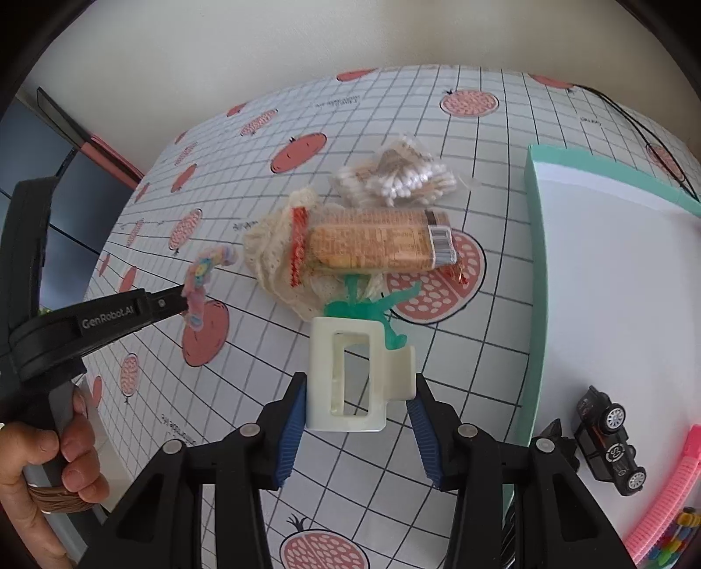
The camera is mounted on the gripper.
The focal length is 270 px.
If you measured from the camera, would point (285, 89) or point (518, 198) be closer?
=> Weighing point (285, 89) against point (518, 198) for camera distance, the nearer is point (518, 198).
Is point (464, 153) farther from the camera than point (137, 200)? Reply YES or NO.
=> NO
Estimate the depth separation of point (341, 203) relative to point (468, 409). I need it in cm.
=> The depth gap between point (468, 409) and the farther point (341, 203) is 8.0 centimeters.
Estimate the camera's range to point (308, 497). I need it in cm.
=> Measured from the camera, point (308, 497) is 14.3 centimeters away.
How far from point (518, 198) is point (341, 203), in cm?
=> The vector from point (341, 203) to point (518, 198) has a length of 14.1 centimeters.
